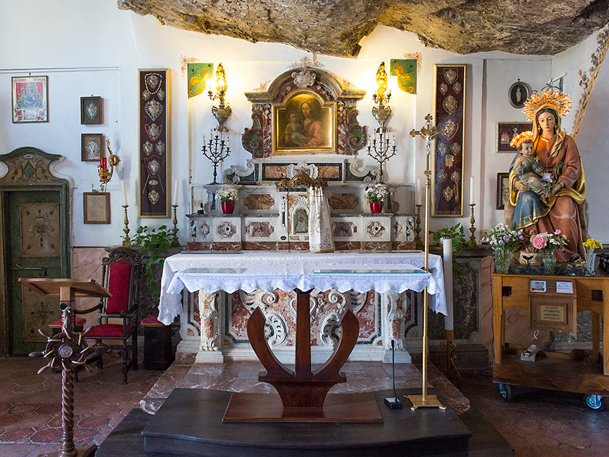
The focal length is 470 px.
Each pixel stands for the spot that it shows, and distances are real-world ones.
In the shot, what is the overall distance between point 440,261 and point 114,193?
4.54 metres

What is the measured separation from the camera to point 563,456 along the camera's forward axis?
3.99 m

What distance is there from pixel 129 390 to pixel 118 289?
4.23 feet

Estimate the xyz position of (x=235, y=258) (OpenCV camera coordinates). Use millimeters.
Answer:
(-779, 338, 5396)

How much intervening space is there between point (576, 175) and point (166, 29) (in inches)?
216

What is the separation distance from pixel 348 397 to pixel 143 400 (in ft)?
6.51

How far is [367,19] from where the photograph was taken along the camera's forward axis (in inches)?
221

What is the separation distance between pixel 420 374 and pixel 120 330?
3.61 m

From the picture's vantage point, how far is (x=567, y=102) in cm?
531

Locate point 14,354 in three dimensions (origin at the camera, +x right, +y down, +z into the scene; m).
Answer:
(-4.21, 1.82, 6.92)

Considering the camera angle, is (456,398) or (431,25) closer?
(456,398)

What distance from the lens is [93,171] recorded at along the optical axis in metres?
6.73

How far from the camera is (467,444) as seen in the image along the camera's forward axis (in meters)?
3.60

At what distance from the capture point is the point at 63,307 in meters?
3.52

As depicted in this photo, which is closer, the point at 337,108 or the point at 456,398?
the point at 456,398

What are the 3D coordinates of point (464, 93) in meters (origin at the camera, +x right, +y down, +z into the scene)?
(2.20, -1.85, 6.45)

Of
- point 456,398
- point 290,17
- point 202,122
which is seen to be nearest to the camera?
point 456,398

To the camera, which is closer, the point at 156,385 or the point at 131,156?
the point at 156,385

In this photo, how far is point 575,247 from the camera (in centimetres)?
517

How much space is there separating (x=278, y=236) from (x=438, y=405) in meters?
2.91

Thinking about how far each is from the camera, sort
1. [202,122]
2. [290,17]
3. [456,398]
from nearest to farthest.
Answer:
[456,398] → [290,17] → [202,122]

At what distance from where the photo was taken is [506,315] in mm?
6534

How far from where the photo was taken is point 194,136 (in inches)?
259
